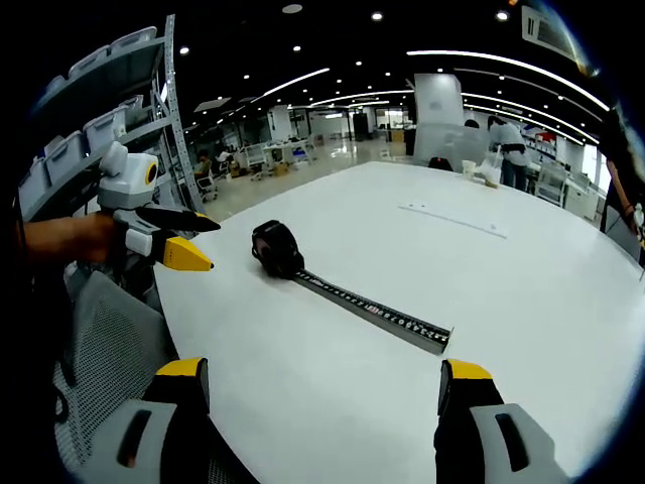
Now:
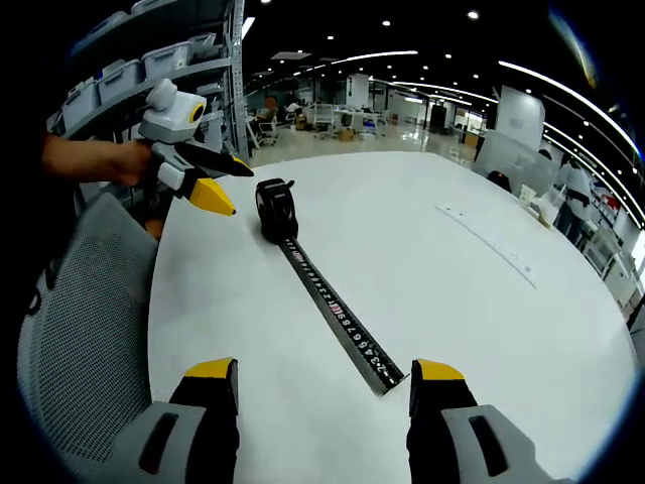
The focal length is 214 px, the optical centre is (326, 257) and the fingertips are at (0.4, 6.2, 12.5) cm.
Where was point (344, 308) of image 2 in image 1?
[378, 306]
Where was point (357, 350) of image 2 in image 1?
[406, 331]
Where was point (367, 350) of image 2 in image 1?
[414, 327]
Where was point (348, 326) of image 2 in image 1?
[389, 317]
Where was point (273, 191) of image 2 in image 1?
[275, 231]
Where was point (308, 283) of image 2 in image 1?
[340, 301]
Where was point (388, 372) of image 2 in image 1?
[437, 334]
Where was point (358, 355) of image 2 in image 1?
[408, 334]
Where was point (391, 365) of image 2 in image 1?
[437, 329]
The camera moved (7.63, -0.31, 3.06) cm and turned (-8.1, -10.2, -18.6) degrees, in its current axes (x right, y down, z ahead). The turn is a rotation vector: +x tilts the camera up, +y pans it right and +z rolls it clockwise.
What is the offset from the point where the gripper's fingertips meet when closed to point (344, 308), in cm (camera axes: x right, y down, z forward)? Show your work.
Same point in image 1: (378, 306)
Lens distortion: small
With the camera's turn undone = (378, 306) rotated by (8.1, 10.2, 18.6) degrees = (403, 298)
Parallax in x = 403 − 344 = 59 px
Pixels from centre = 403 − 326 = 77 px
Depth = (focal length × move right − pixels from centre × move ahead) / parallax = (214 × 7.63 − 77 × 3.06) / 59 = (1632.82 − 235.62) / 59 = 1397.2 / 59 = 23.7 cm
Right of the camera = (x − centre x) × depth / focal length = (344 − 326) × 23.7 / 214 = 2.0 cm
Down from the camera = (y − centre y) × depth / focal length = (308 − 257) × 23.7 / 214 = 5.6 cm
Offset = (right, down, depth) − fingertips = (2.0, 5.6, 23.7) − (0.4, 6.2, 12.5) = (1.6, -0.6, 11.2) cm
If I closed now, would that point be between the fingertips? no
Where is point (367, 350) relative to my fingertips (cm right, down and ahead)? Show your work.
Same point in image 1: (414, 327)
Lens distortion: too large to triangulate
Estimated depth ≈ 18.7 cm
Right of the camera ≈ 3.9 cm
Down from the camera ≈ 8.8 cm
Offset = (right, down, depth) − fingertips = (3.9, 8.8, 18.7) − (0.4, 6.2, 12.5) = (3.5, 2.6, 6.2) cm
If I closed now, would that point be between the fingertips? no
